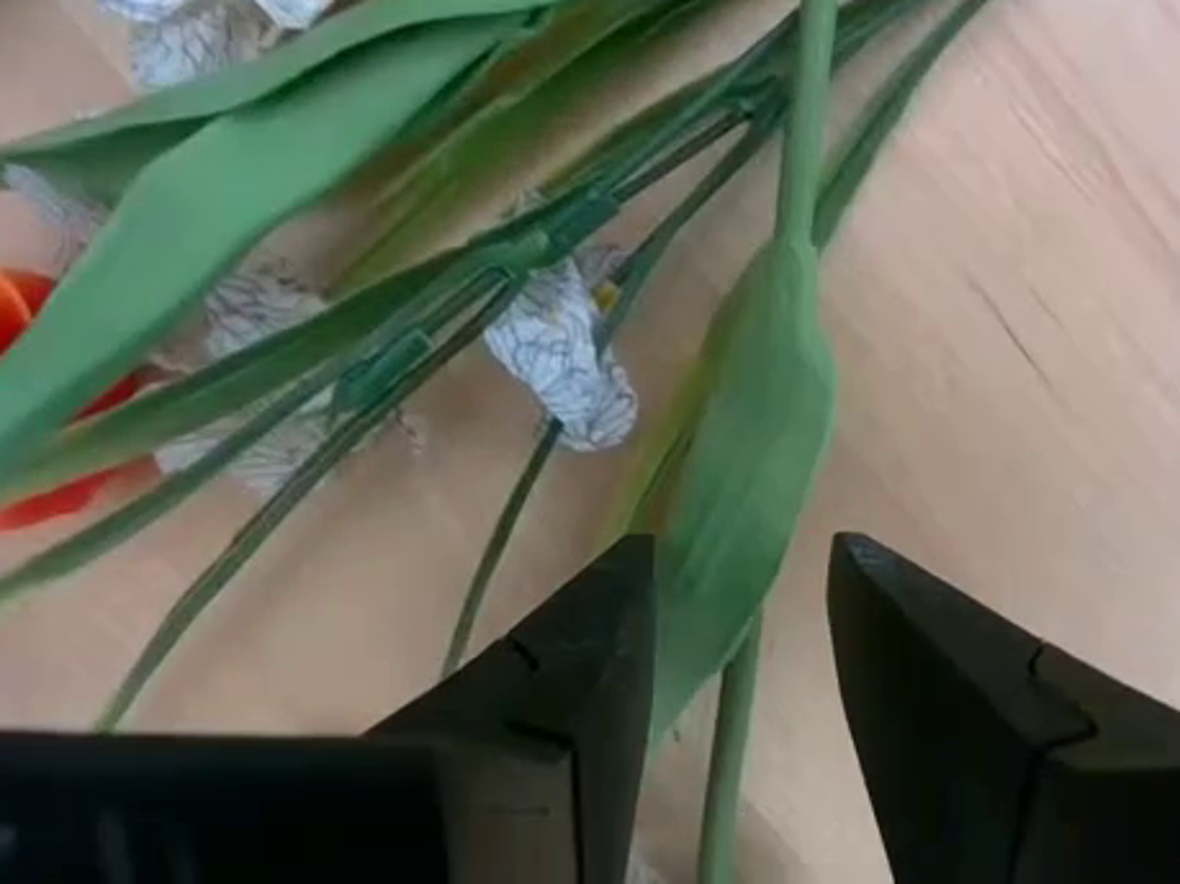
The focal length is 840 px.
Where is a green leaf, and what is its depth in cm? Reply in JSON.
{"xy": [268, 155], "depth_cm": 9.5}
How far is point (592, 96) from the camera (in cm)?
11.3
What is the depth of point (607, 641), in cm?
7.5
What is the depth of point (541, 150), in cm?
11.4
